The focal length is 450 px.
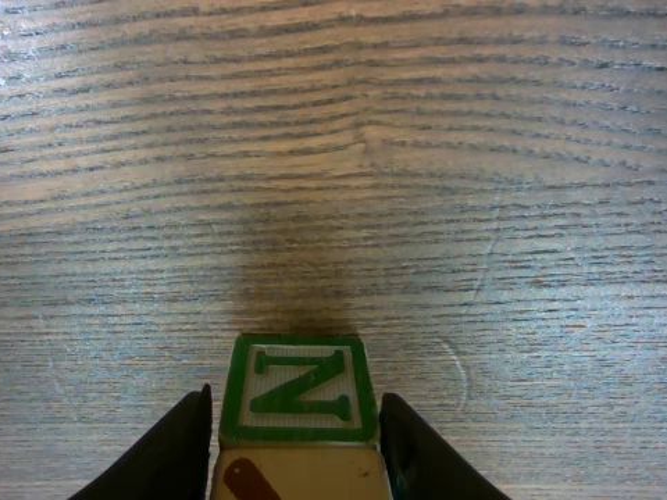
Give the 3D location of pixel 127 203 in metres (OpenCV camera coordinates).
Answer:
(-0.042, -0.009, 0.088)

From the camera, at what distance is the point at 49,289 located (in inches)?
3.79

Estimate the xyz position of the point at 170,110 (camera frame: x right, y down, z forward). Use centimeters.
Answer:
(-3.0, -2.6, 8.0)

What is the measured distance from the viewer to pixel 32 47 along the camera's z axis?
0.240 ft

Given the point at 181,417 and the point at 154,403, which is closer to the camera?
the point at 181,417

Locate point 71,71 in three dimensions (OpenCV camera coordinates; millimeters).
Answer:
(-46, -32, 76)

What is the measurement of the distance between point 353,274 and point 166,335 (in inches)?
1.84

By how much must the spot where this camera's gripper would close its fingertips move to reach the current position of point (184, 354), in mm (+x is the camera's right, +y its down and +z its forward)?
(-28, -9, 12)

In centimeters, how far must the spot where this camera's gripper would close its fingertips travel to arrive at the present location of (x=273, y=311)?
2.3

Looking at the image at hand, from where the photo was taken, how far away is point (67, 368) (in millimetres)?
107

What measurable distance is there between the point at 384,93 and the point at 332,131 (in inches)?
0.44

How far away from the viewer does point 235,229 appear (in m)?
0.092

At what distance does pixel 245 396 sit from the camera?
8.2cm

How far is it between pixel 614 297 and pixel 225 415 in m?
0.087

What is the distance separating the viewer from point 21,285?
95 mm

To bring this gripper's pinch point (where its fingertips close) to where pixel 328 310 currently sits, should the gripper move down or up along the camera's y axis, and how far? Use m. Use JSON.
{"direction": "up", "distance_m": 0.021}

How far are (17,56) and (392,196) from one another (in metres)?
0.073

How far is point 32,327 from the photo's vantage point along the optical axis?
101 millimetres

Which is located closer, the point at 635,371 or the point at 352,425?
the point at 352,425

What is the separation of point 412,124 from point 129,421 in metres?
0.104

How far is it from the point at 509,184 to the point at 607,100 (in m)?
0.021

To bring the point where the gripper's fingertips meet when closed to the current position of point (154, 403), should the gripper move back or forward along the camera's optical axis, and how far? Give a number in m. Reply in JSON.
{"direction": "forward", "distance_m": 0.020}

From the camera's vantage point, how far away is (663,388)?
0.390 feet

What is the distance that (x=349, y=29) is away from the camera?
2.98 inches

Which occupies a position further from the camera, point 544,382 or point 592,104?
point 544,382
